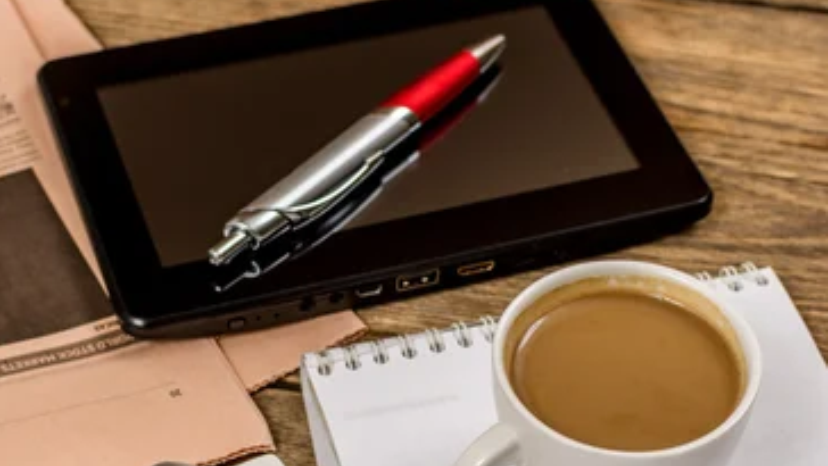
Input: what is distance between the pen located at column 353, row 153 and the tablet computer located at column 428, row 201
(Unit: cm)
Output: 2.8 cm
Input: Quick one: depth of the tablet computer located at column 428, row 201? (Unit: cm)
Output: 76.8 cm
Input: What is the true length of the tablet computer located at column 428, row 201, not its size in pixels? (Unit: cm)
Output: 19.3 cm
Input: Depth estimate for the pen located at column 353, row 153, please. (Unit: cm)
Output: 76.8 cm
